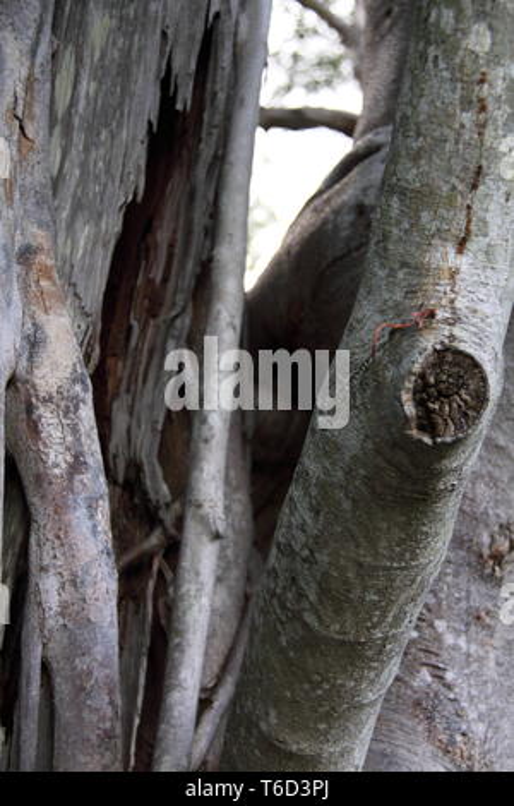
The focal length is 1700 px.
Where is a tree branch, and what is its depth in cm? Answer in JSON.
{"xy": [307, 119], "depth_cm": 279.1}
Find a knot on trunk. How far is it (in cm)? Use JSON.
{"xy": [446, 396], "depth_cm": 138.7}
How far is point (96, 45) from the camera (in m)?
1.842
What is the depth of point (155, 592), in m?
2.054
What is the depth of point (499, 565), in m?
1.769
